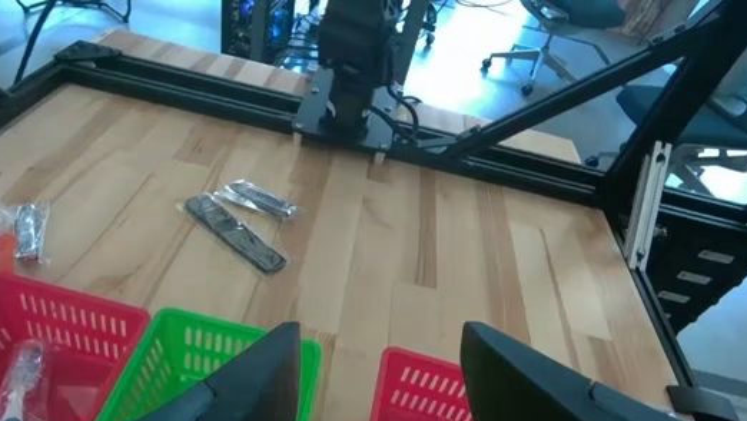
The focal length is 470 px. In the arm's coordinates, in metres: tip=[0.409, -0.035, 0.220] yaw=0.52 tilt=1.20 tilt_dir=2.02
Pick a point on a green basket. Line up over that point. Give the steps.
Green basket: pixel (189, 342)
Spot straight below the gripper: below the picture
Error right in the picture ≈ -0.089 m
Error up in the picture ≈ 0.134 m
Picture right, in the arm's axes = (cos(yaw), sin(yaw)) = (cos(0.52), sin(0.52)) = (0.868, 0.497)
Picture up, in the arm's axes = (-sin(yaw), cos(yaw)) = (-0.497, 0.868)
Move = error right * picture right + error up * picture up = -0.089 * (0.868, 0.497) + 0.134 * (-0.497, 0.868) = (-0.144, 0.072) m
New position = tip + move = (0.409, -0.035) + (-0.144, 0.072) = (0.265, 0.037) m
Length of the move = sqrt((-0.144)^2 + 0.072^2) = 0.161 m
Lined up before moving (within 0.02 m)? 0.161 >= 0.02, so no
